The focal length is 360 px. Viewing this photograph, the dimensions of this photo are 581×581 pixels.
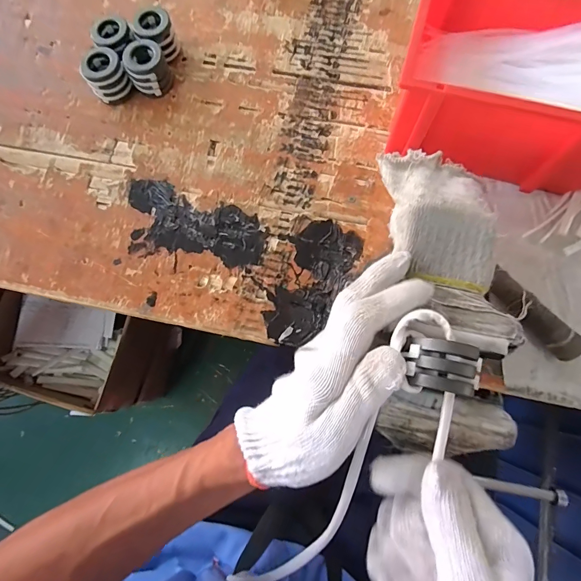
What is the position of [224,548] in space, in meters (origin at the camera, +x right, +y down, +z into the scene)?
(-0.081, 0.315, 0.435)

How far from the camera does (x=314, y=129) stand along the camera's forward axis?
0.442 m

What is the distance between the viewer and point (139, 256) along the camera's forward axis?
412 millimetres

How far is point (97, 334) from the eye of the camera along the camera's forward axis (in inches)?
34.59

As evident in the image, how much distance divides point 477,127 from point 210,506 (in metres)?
0.410

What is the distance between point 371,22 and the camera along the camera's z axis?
48.3 cm

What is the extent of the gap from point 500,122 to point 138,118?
16.26 inches

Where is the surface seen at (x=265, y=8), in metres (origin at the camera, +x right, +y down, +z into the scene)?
(-0.034, -0.389, 0.492)

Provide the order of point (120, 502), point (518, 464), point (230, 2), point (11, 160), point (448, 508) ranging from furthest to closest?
point (518, 464)
point (230, 2)
point (11, 160)
point (120, 502)
point (448, 508)

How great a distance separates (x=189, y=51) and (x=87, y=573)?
568 millimetres

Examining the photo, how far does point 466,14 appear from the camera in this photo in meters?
0.381

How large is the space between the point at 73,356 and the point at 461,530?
0.961 metres

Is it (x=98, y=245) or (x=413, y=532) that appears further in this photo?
(x=98, y=245)

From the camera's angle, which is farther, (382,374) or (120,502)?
(120,502)

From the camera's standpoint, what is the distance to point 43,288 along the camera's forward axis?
409mm

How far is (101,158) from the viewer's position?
44.3cm

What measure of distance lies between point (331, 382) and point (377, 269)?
0.092m

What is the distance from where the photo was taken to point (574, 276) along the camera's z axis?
38.6 centimetres

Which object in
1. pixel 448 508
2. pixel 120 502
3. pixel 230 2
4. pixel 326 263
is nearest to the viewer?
pixel 448 508

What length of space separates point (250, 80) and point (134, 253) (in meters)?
0.269

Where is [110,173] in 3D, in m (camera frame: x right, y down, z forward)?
(-0.221, -0.143, 0.438)

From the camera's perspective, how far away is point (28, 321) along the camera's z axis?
2.920 ft

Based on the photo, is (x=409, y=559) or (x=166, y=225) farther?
(x=166, y=225)
